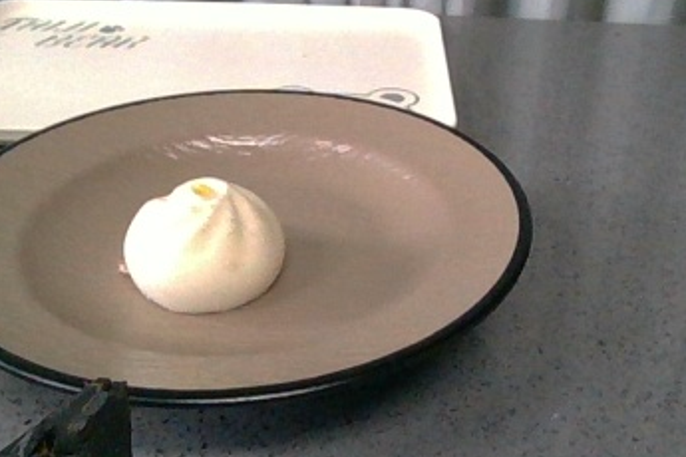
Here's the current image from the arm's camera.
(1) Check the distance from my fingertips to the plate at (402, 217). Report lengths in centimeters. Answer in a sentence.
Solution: The plate at (402, 217) lies roughly 24.1 centimetres from the fingertips.
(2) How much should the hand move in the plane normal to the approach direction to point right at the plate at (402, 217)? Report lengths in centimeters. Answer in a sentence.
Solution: The alignment correction needed for the plate at (402, 217) in the gripper frame is 0.5 centimetres to the right and 9.7 centimetres down.
